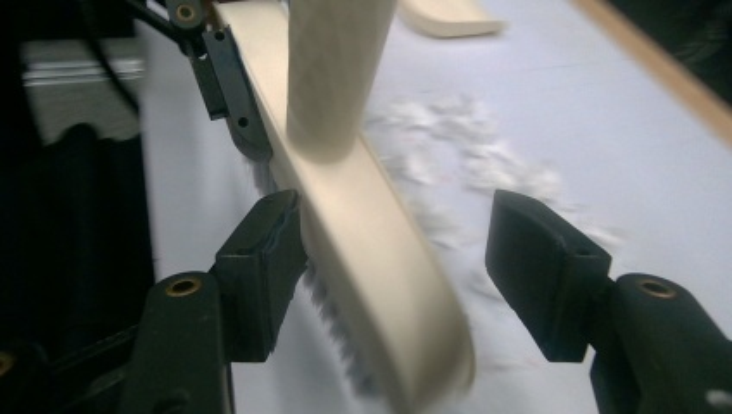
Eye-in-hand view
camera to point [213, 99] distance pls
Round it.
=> Roughly 0.17 m.
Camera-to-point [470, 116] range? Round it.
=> Roughly 0.30 m.
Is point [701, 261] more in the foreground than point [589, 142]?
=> Yep.
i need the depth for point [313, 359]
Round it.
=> Roughly 0.19 m.
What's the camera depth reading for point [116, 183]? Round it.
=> Roughly 0.28 m.
